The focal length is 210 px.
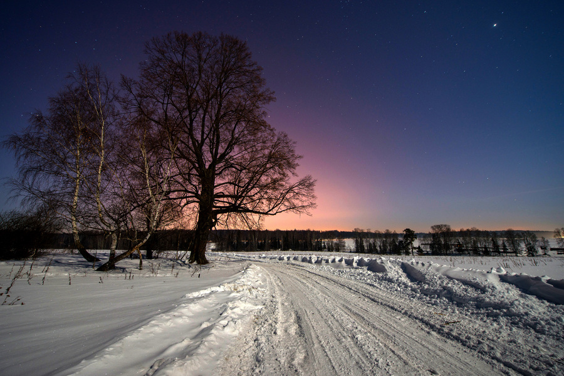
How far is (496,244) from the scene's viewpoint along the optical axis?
221ft

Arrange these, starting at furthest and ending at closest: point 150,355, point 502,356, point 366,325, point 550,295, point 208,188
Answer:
point 208,188
point 550,295
point 366,325
point 502,356
point 150,355

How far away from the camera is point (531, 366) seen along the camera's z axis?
8.48 feet

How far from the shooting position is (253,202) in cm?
1149

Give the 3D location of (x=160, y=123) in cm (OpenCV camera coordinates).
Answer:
(-552, -291, 938)

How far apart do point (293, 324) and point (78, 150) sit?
891cm

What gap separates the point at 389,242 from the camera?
3093 inches

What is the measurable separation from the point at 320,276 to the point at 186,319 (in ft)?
23.7

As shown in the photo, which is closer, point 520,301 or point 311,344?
point 311,344

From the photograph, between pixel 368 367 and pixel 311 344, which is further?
pixel 311 344

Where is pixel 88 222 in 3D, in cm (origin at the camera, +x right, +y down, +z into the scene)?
(-690, 122, 736)

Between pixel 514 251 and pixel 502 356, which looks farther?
pixel 514 251

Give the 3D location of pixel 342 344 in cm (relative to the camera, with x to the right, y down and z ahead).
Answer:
(89, 232, 305)

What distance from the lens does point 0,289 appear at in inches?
177

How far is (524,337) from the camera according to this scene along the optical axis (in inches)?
130

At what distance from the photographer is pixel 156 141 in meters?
9.55

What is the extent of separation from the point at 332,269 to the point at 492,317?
8325 mm

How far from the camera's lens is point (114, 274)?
7.27 m

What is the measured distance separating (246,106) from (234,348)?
1156 cm

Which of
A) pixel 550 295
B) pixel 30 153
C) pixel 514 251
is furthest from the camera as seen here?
pixel 514 251

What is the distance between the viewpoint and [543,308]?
4.15 meters

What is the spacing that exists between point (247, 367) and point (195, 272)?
7529 mm

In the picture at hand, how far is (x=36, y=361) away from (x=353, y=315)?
15.0 feet
